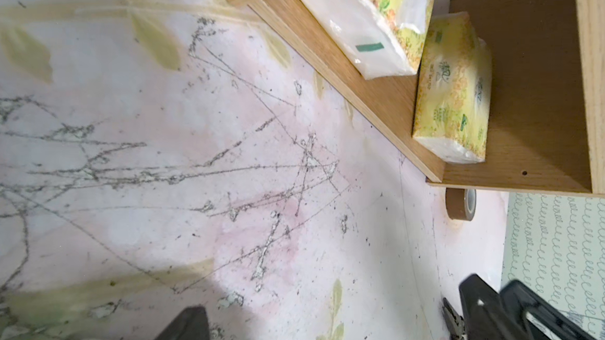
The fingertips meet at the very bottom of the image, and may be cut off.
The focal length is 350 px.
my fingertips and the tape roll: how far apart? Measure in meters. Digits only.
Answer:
0.404
